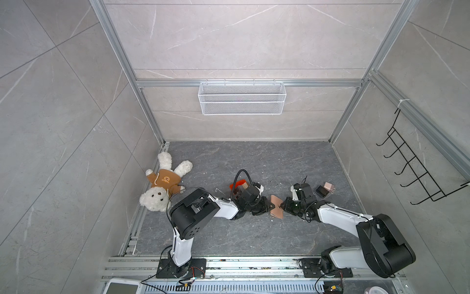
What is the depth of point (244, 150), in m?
1.179
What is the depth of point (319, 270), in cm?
73.9
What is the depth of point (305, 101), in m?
1.041
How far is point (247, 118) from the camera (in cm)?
113.2
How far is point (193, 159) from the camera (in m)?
1.137
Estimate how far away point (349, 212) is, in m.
0.545
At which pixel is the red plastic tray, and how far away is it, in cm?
(239, 183), 97.9 cm
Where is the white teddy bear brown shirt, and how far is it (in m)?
(168, 184), 0.931 m
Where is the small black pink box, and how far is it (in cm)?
(322, 191), 96.0 cm
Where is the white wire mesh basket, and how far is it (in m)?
(273, 104), 1.005 m
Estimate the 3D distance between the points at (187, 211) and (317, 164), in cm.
88.2
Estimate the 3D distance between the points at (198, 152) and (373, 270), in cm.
99.4
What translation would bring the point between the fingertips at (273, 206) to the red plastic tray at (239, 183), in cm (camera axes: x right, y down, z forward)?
-16.9, -10.3, 9.0
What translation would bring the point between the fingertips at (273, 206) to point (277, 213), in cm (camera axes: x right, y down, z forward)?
2.0, 3.5, 0.4
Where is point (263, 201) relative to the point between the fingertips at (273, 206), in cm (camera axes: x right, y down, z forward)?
-6.0, -4.7, -7.3
